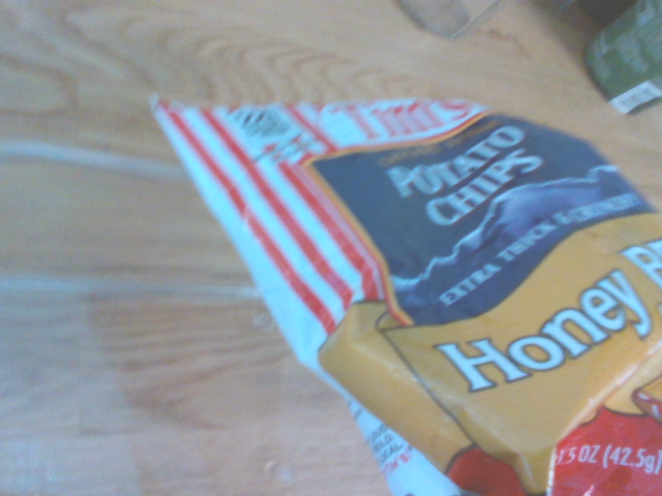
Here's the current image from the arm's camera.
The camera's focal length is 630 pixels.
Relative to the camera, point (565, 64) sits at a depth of 19 in.
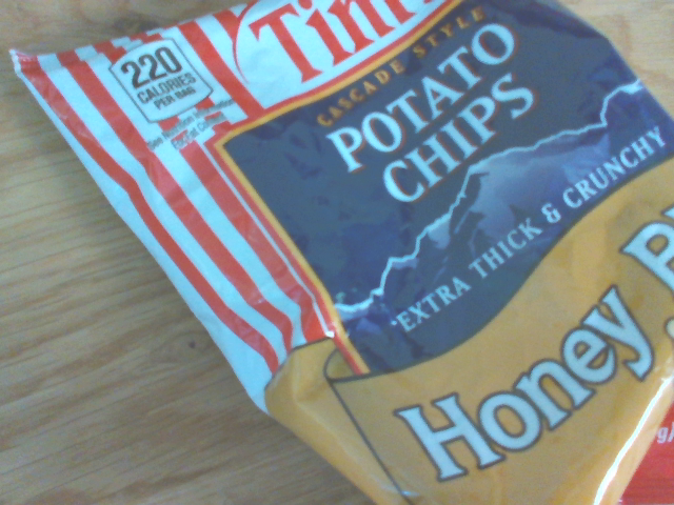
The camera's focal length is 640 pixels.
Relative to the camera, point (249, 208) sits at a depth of 6 in.
